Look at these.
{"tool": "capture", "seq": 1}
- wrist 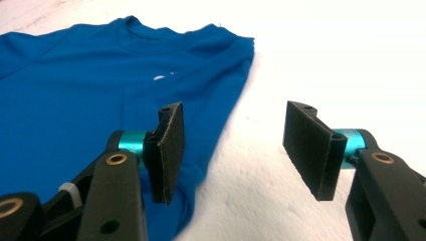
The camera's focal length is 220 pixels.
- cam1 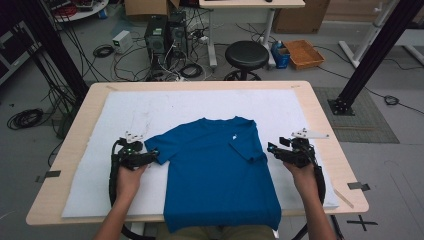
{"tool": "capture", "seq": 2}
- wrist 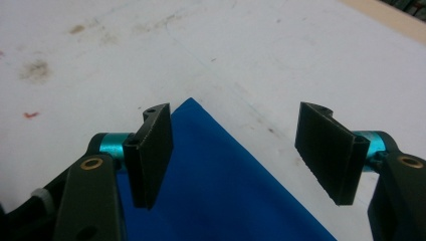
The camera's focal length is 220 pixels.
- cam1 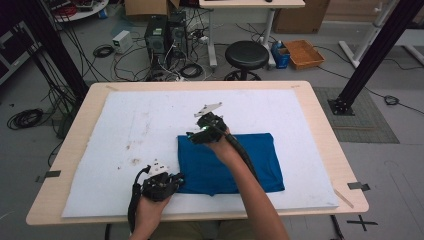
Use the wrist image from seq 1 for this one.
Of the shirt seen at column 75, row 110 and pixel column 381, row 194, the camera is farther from the shirt seen at column 75, row 110.
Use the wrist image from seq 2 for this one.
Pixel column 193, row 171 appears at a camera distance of 6 in.
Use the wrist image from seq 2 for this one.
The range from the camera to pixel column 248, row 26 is 10 in.
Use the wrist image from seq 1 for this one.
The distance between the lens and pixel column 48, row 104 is 9 in.
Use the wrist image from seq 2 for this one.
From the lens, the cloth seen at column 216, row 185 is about 6 in away.
